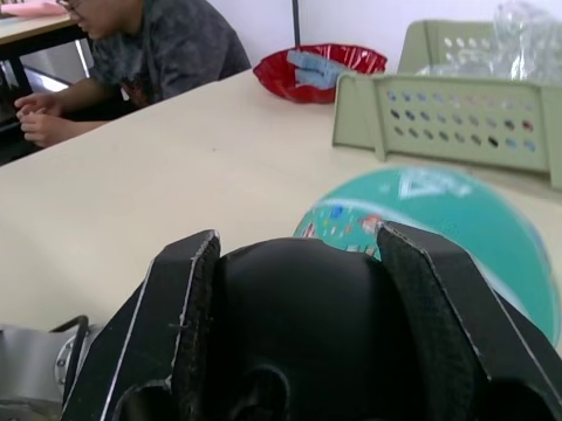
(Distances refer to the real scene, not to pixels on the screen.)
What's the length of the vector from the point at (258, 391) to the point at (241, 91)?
I get 86.2 centimeters.
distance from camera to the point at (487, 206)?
Somewhere near 26.2 centimeters.
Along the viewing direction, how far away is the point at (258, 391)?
I'd estimate 6.8 centimeters.
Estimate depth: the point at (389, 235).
Looks like 8.7 centimeters.
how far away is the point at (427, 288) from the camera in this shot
I'd estimate 7.0 centimeters.
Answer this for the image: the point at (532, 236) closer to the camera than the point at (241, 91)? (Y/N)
Y
